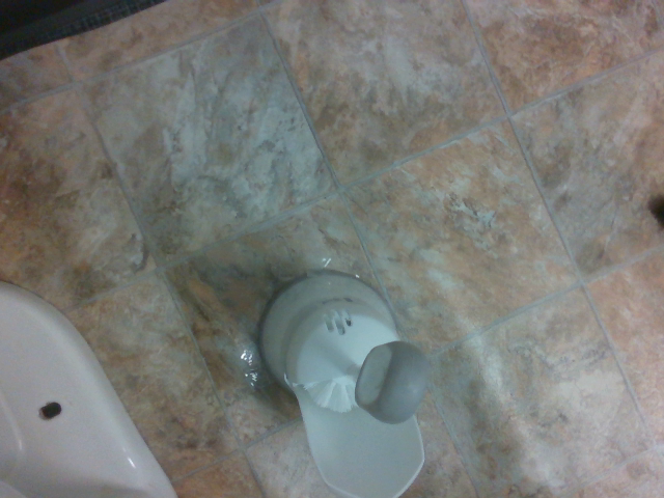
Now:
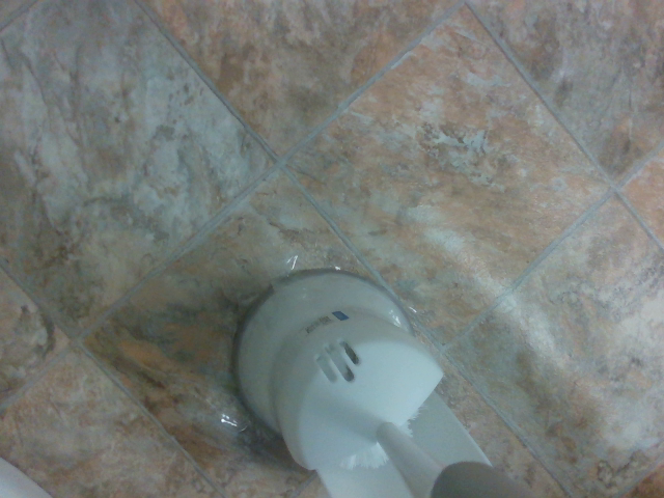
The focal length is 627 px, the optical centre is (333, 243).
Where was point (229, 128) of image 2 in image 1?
[313, 155]
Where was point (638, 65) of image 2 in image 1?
[627, 198]
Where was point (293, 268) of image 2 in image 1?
[325, 266]
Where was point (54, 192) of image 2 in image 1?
[181, 163]
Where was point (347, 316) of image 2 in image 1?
[352, 301]
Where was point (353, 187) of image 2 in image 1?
[386, 222]
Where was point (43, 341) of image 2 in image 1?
[138, 262]
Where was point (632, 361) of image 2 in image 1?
[559, 416]
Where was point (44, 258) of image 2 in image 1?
[158, 206]
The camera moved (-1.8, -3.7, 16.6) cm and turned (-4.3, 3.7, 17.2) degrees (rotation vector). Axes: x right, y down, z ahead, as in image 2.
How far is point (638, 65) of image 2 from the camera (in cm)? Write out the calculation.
In image 1: (627, 198)
Lens distortion: small
Corrected for the turn = (627, 198) rotated by (4.3, -3.7, -17.2) degrees = (550, 75)
Shift in x = 550 - 638 = -88 px
Pixels from centre = 550 - 333 = 217 px
Depth = (focal length * move right - pixels from centre * move ahead) / shift = (627 * (-1.8) - 217 * 16.6) / (-88) = (-1128.6 - 3602.2) / (-88) = -4730.8 / (-88) = 53.8 cm
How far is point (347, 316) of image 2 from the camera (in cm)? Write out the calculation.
In image 1: (352, 301)
Lens distortion: small
Corrected for the turn = (352, 301) rotated by (4.3, -3.7, -17.2) degrees = (321, 252)
Shift in y = 252 - 316 = -64 px
Pixels from centre = 252 - 243 = 9 px
Depth = (focal length * move down - pixels from centre * move ahead) / shift = (627 * (-3.7) - 9 * 16.6) / (-64) = (-2319.9 - 149.4) / (-64) = -2469.3 / (-64) = 38.6 cm
